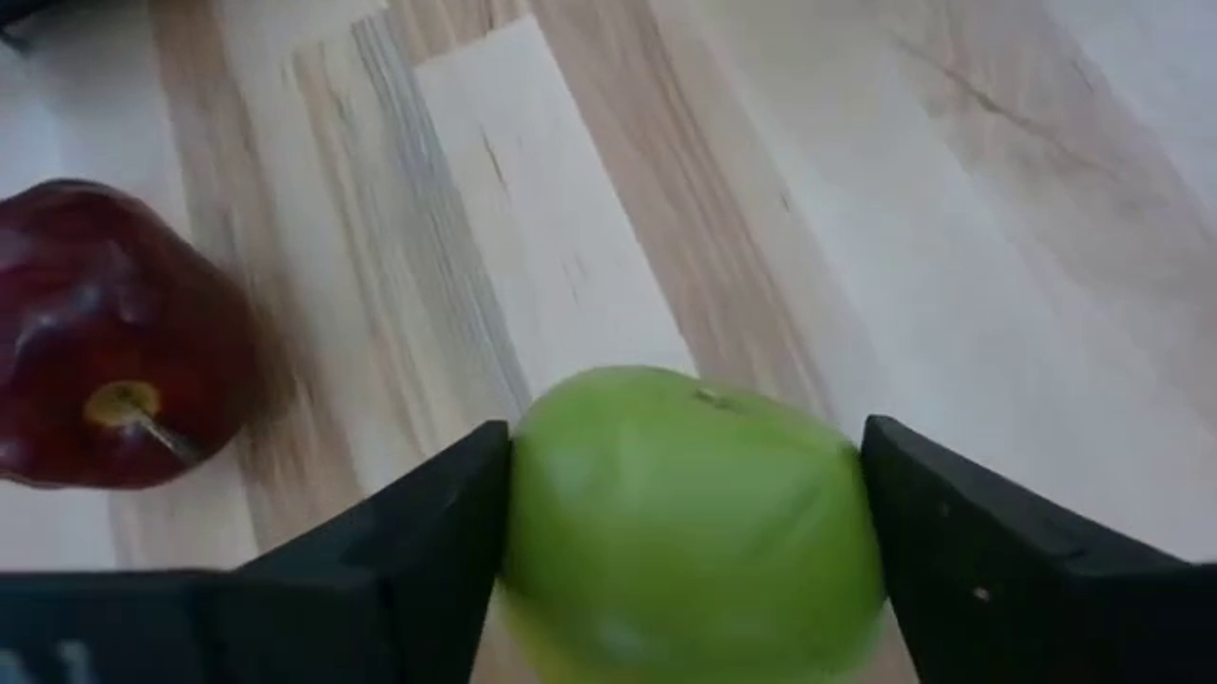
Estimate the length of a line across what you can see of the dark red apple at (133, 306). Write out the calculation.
True span ≈ 6.7 cm
Edge pixels: (133, 198), (133, 489)
Span in pixels = 489 − 198 = 291 px
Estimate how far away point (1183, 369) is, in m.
0.13
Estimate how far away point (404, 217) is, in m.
0.15
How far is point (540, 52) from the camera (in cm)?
15.7
